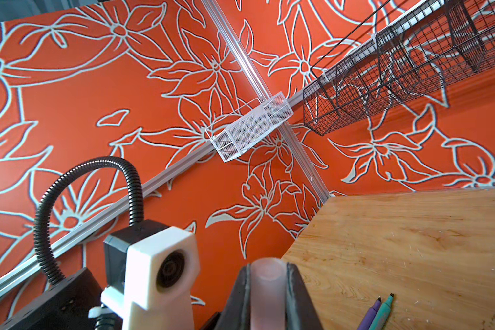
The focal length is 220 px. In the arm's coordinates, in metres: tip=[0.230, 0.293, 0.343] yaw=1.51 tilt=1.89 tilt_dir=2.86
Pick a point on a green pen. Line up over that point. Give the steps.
Green pen: at (377, 324)
Going straight down, the gripper lands at: (266, 276)
Gap right in the picture ≈ 0.018 m
Gap up in the picture ≈ 0.258 m (measured in the arm's xy plane; from this camera angle, the point appears below the landing spot)
Picture right, in the arm's axes = (cos(yaw), sin(yaw)) = (cos(1.51), sin(1.51)) = (0.061, 0.998)
Picture up, in the arm's axes = (-sin(yaw), cos(yaw)) = (-0.998, 0.061)
Move = gap right × picture right + gap up × picture up = 0.018 × (0.061, 0.998) + 0.258 × (-0.998, 0.061) = (-0.256, 0.034) m
Goal = tip + move = (0.230, 0.293) + (-0.256, 0.034) = (-0.026, 0.327) m
Distance to move = √((-0.256)² + 0.034²) = 0.258 m
Lined up already (within 0.02 m)? 0.258 ≥ 0.02, so no
